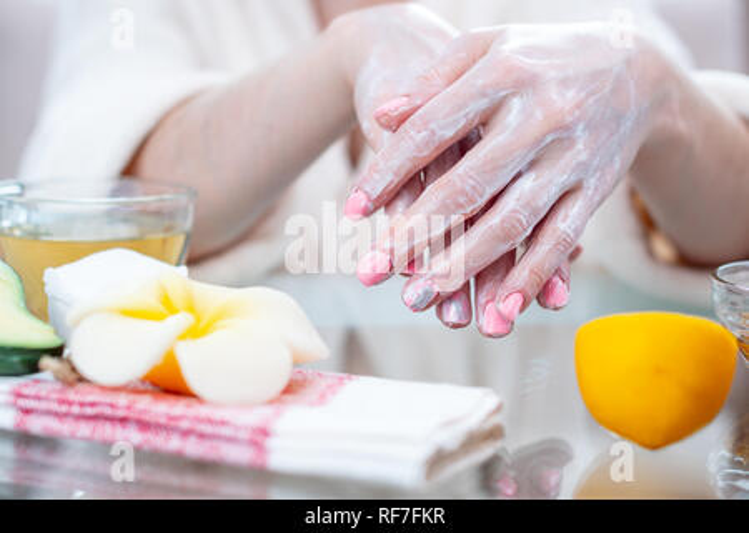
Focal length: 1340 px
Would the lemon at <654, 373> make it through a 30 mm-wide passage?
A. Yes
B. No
B
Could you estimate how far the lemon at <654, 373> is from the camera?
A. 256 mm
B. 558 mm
B
